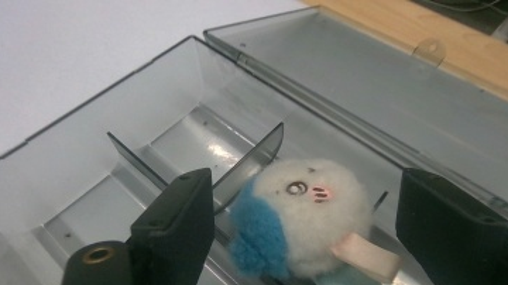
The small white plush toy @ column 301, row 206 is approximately 2 in in width.
